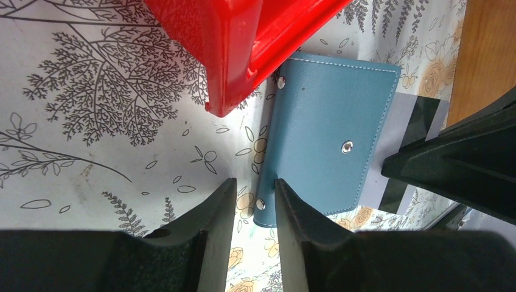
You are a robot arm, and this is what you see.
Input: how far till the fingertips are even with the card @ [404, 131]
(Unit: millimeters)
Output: 36 mm
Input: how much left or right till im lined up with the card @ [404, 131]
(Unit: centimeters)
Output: 9.7 cm right
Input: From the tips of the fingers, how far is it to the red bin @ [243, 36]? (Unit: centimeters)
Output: 10.8 cm
